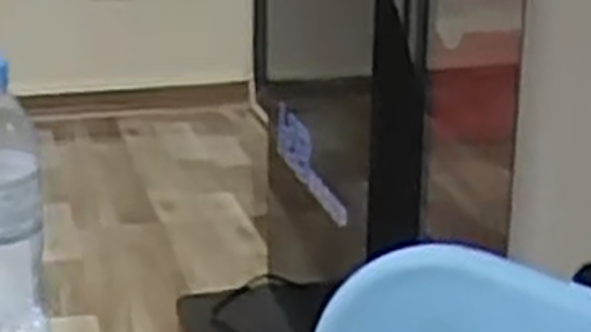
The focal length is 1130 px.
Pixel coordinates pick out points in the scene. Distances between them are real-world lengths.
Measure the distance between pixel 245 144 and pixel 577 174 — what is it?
1.333 meters

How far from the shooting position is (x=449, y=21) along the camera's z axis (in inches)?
106.36

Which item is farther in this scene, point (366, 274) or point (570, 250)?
point (570, 250)

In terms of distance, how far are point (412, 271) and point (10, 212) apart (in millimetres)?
289

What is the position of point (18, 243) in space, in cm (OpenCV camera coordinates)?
(-16.9, 4.8, 68.5)

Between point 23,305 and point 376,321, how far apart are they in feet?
0.803

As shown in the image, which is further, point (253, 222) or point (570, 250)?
point (253, 222)

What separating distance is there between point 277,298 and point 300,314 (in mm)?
51

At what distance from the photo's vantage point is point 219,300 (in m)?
2.079

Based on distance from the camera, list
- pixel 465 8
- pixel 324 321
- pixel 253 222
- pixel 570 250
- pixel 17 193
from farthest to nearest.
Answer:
pixel 465 8
pixel 253 222
pixel 570 250
pixel 324 321
pixel 17 193

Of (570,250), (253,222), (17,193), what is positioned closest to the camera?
(17,193)

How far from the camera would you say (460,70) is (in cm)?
287.1

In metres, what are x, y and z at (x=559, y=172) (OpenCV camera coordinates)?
(0.341, 0.007, 1.546)

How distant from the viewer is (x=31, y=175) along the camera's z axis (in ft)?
2.255

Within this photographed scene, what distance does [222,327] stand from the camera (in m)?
2.056

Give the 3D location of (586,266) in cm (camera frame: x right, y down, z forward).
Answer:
(39.5, 13.6, 163.6)

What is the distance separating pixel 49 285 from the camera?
92.94 inches

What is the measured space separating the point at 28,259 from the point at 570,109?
969 millimetres

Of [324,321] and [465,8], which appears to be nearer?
[324,321]

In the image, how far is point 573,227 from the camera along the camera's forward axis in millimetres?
1599

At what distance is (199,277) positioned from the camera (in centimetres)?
227.6

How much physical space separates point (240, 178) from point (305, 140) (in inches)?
36.82

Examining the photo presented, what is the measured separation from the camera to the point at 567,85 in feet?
4.892
